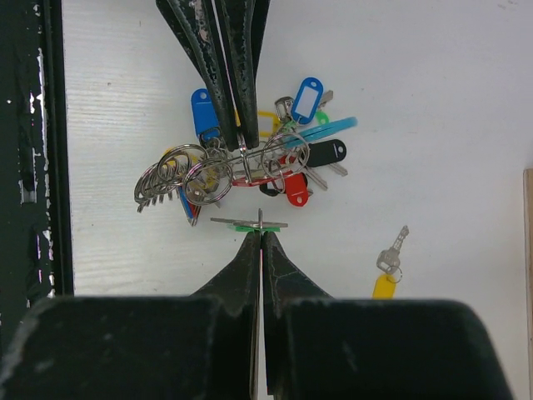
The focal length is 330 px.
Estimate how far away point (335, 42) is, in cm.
31.2
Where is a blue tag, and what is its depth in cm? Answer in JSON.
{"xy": [311, 89], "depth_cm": 29.8}
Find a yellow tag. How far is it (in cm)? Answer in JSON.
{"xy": [384, 289], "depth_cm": 32.9}
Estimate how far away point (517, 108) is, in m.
0.367
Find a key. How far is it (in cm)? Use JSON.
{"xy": [387, 262], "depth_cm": 33.1}
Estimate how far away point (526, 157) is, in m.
0.372
